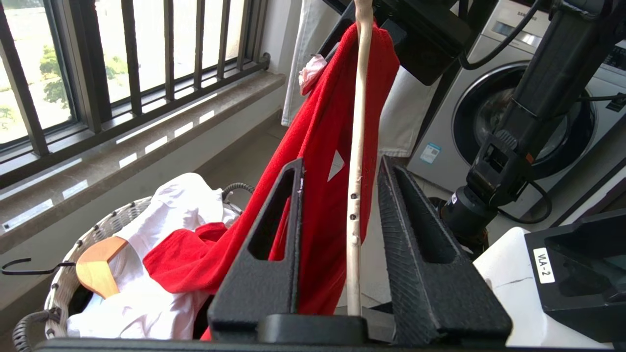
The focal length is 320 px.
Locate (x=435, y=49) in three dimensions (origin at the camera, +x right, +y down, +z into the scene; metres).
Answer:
(0.100, -0.107, 0.256)

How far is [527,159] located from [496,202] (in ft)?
0.36

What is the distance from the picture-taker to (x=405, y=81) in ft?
2.76

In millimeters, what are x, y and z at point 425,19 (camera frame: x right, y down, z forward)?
(87, -125, 243)

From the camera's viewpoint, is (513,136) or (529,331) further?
(513,136)

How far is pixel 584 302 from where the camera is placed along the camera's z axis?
22.3cm

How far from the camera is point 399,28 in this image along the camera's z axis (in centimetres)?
25.7

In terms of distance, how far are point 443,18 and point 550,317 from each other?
24.6 cm

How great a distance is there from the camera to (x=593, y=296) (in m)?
0.22

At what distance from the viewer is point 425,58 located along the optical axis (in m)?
0.27

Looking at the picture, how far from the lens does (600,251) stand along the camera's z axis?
272 millimetres

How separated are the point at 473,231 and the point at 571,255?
381 millimetres

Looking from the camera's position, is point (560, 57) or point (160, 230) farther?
point (160, 230)

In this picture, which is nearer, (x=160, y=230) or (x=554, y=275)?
(x=554, y=275)

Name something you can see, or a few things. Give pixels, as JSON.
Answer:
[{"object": "stone sill", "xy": [147, 141]}, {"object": "white cloth", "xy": [171, 206]}, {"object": "washing machine", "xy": [489, 122]}, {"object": "wooden hanger", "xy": [95, 264]}, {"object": "wire", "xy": [360, 122]}, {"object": "laundry basket", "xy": [64, 273]}]

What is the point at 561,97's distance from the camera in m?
0.43

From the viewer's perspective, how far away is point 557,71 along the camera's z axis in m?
0.42

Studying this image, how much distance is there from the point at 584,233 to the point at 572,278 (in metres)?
0.05
